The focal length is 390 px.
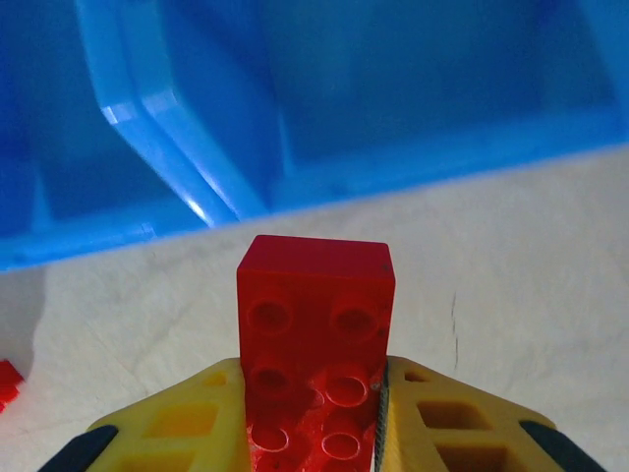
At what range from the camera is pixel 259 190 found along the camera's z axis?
0.482 ft

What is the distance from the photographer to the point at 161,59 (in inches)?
3.79

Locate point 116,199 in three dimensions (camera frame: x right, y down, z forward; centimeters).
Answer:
(-11.1, -2.2, 22.0)

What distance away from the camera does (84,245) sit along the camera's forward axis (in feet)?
0.556

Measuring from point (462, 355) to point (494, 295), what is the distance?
3.6cm

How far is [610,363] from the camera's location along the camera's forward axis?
19.0 cm

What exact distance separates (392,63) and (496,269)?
0.116m

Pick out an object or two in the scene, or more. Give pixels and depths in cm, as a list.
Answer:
- glossy blue containers (413, 167): 14.2 cm
- marbled beige tabletop (521, 285): 19.4 cm
- studded red brick (314, 315): 7.8 cm

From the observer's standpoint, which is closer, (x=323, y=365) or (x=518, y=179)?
(x=323, y=365)

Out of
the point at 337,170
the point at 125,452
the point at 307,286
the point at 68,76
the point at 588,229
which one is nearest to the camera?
the point at 125,452

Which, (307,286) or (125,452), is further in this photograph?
(307,286)

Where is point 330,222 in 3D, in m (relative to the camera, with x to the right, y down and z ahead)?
(0.011, -0.008, 0.206)

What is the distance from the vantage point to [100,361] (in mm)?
240

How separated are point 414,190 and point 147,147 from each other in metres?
0.132

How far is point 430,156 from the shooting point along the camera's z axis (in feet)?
0.464

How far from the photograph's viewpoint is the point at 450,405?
7.0 cm

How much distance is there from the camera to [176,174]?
12.3 centimetres

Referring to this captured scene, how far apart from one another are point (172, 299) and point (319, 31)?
0.550 ft
